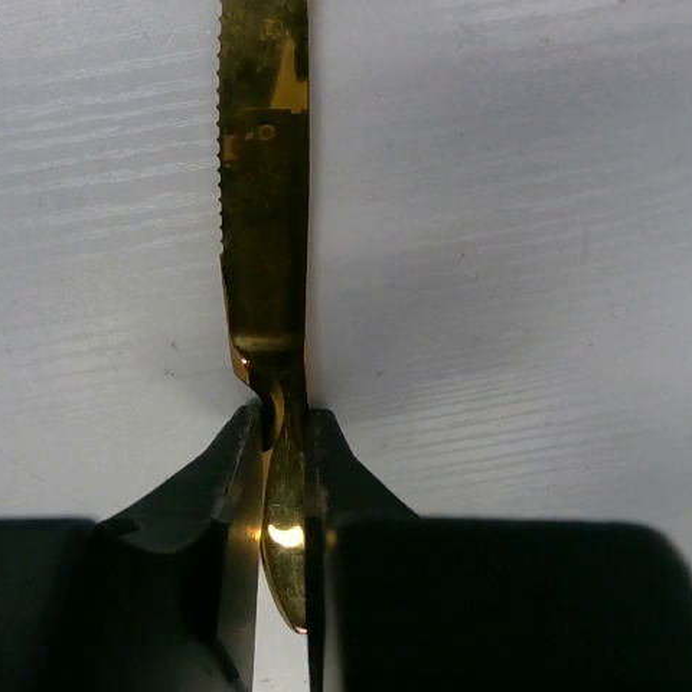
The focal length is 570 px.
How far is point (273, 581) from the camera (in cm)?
16.6
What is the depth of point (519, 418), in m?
0.15
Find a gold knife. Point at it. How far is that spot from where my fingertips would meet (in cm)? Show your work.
Where the fingertips would meet: at (287, 419), depth ≈ 14.9 cm
Gold knife: at (264, 32), depth ≈ 10.2 cm
Ahead = object depth - fingertip depth = 10.2 - 14.9 = -4.7 cm
Right of the fingertips ≈ -0.3 cm
Down from the fingertips ≈ -7.6 cm
Straight-line distance = sqrt(ahead^2 + right^2 + down^2) = sqrt((-4.7)^2 + (-0.3)^2 + (-7.6)^2) = 8.9 cm
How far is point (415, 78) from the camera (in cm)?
10.8
